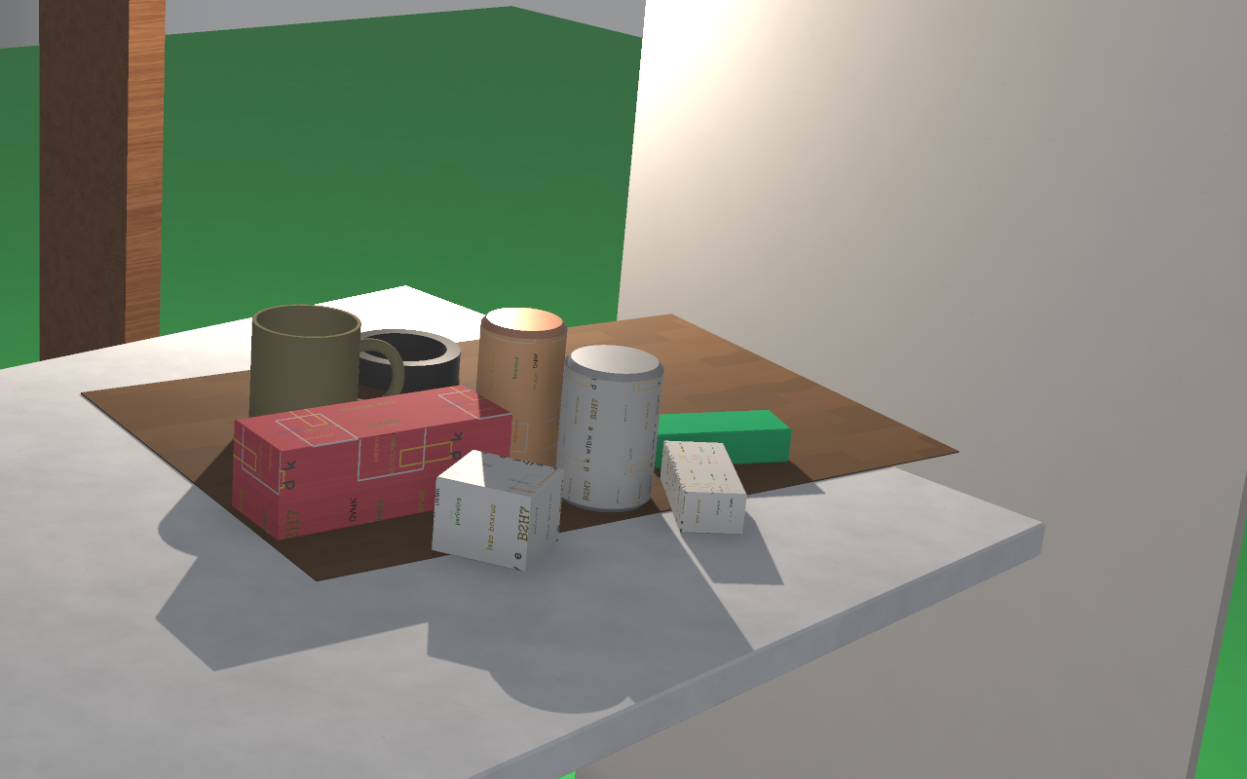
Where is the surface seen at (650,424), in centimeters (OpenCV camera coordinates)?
(2.0, 2.6, 158.2)

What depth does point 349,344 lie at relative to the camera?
1.662m

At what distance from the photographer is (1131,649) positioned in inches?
79.40

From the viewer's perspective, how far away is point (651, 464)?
5.249 ft

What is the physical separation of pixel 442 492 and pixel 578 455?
137 millimetres

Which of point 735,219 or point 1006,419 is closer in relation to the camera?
point 1006,419

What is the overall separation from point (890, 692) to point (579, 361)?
793mm

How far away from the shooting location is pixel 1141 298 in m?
1.940

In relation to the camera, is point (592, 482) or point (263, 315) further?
point (263, 315)

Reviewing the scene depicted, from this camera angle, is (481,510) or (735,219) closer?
(481,510)

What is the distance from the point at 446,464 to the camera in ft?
5.118

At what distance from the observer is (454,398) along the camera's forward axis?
1.601 meters

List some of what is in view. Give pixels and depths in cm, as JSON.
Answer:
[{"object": "can", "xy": [609, 426], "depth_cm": 156.6}, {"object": "box", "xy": [702, 488], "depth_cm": 156.8}]

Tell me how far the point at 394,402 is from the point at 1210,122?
0.777m

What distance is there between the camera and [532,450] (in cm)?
162.5

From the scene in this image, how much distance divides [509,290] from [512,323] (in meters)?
2.880

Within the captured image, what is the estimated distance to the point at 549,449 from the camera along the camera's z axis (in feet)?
5.370

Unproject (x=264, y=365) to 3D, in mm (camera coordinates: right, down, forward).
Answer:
(-279, -19, 1657)
